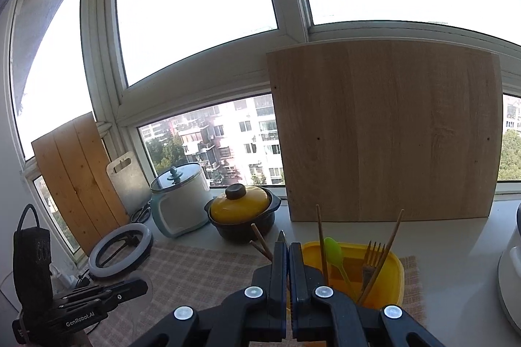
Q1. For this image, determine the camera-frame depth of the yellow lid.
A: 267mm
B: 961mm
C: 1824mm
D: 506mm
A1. D

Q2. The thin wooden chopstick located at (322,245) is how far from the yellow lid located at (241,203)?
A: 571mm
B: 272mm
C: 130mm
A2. B

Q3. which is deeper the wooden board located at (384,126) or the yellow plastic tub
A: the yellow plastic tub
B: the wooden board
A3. B

